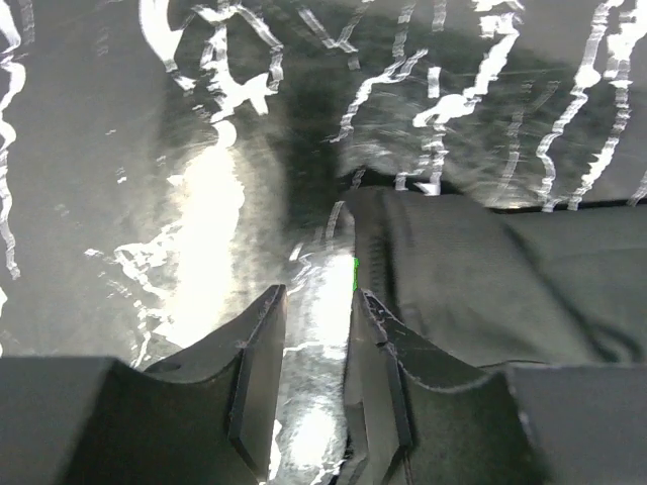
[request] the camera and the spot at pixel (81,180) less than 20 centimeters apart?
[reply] Yes.
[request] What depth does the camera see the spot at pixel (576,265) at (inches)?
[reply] 7.5 inches.
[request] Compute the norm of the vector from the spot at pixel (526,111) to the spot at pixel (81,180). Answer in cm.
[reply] 18.8 centimeters.
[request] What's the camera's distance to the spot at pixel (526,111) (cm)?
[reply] 16.3 centimeters.
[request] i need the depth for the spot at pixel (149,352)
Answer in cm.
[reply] 19.6 centimeters.
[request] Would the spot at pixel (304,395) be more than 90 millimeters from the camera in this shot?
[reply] Yes.
